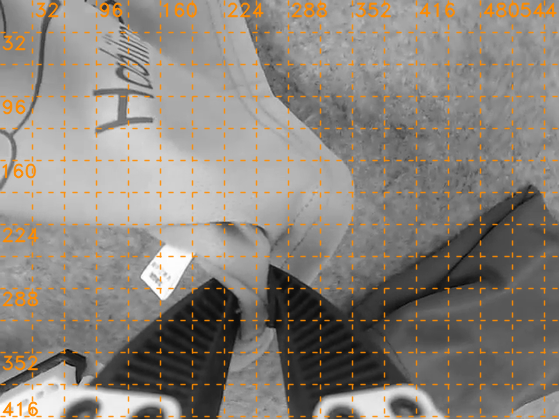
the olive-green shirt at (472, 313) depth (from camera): 28 cm
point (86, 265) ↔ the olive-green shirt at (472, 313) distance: 26 cm
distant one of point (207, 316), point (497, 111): point (497, 111)
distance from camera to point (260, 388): 29 cm
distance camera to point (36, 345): 26 cm
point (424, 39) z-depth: 25 cm
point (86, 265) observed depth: 25 cm
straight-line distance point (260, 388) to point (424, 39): 27 cm
